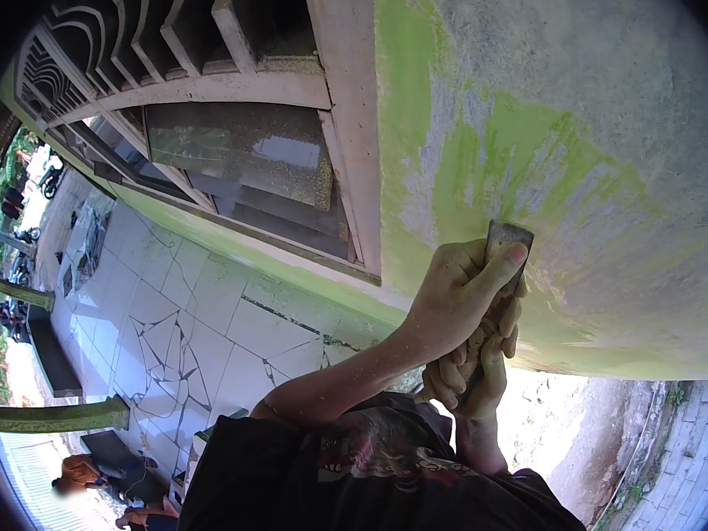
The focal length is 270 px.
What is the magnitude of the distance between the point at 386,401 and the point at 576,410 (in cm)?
277.0

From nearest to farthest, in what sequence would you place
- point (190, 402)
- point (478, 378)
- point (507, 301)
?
1. point (507, 301)
2. point (478, 378)
3. point (190, 402)

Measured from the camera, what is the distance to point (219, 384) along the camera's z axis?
1941 millimetres

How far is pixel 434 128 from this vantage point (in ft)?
0.442

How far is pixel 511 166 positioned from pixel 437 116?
52 mm

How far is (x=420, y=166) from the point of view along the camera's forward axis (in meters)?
0.172

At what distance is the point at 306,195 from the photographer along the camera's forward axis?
0.324 metres

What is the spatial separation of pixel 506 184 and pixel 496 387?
0.177 metres

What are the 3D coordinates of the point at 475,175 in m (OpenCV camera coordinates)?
(0.077, -0.058, 0.155)

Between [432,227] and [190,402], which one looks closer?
[432,227]

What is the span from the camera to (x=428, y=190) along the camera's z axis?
0.641ft

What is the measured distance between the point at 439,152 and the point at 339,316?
6.350 ft

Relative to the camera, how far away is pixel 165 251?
242.5cm

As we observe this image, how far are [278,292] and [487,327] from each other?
205.7 centimetres

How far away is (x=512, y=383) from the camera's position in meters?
1.849

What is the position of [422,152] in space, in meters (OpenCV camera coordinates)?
(0.043, -0.072, 0.158)

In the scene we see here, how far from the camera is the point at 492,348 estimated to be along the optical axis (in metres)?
0.196

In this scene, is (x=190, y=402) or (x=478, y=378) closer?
(x=478, y=378)

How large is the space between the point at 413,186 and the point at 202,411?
2.553 metres

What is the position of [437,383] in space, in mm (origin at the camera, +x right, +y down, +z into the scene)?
(81, 116, 239)

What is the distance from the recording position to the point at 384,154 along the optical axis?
17.8 cm

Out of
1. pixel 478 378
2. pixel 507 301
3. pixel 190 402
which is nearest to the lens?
pixel 507 301
